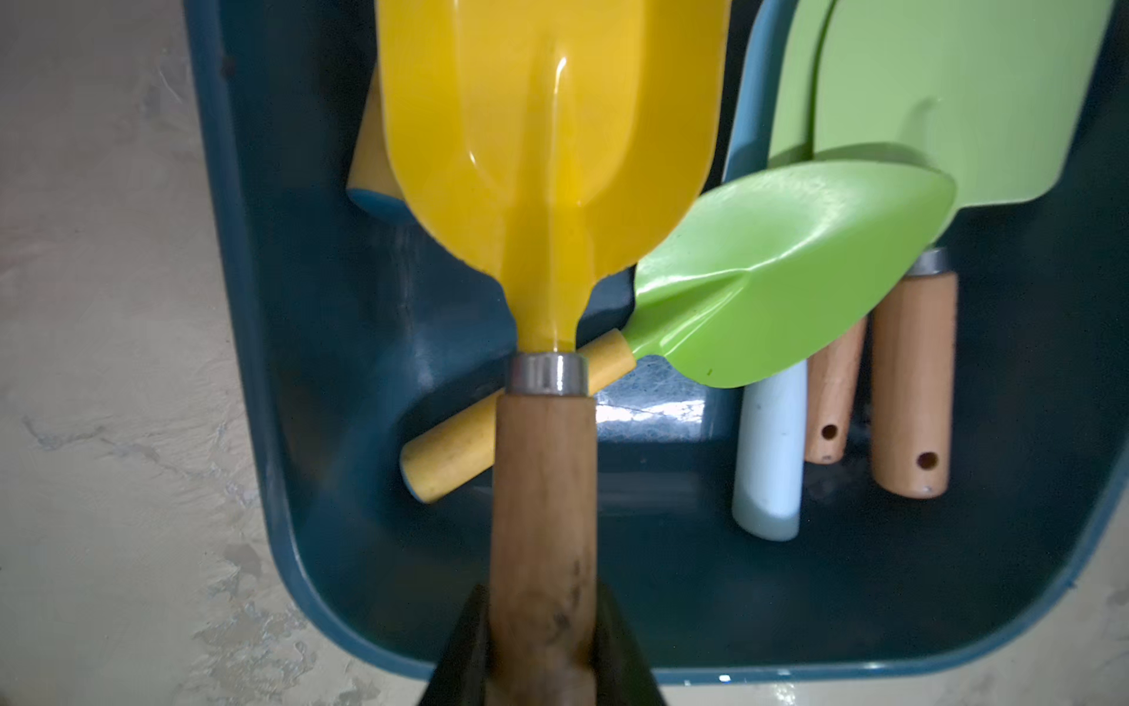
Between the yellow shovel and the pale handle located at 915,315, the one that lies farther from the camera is the pale handle.
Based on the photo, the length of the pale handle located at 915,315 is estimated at 7.8 centimetres.
